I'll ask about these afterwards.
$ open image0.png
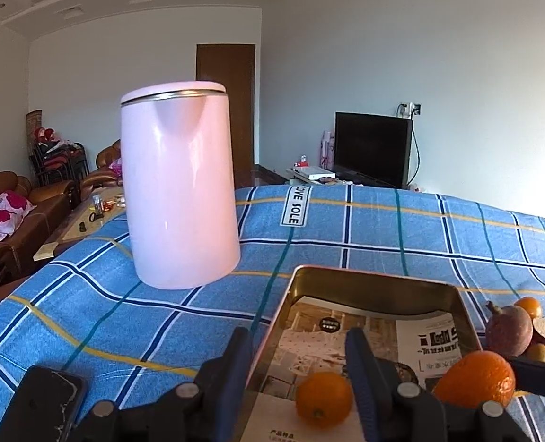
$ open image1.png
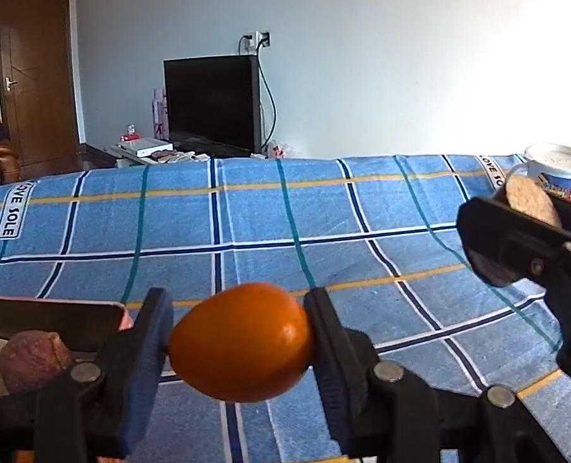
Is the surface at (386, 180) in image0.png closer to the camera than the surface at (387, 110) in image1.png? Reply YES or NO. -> NO.
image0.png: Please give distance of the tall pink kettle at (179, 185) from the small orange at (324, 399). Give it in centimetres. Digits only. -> 22.6
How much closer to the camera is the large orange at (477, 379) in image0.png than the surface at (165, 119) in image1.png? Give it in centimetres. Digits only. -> 217.0
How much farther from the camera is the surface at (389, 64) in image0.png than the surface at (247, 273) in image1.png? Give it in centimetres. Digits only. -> 136.1
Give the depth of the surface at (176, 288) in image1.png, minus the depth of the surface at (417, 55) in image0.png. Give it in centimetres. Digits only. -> -113.4
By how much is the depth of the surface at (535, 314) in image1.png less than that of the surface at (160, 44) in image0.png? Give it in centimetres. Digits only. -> 312.0
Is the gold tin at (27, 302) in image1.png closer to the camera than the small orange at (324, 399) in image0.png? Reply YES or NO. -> NO.
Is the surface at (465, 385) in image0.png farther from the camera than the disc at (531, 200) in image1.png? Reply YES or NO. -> NO.
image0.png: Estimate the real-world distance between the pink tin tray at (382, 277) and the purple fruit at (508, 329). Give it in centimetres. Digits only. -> 12.6
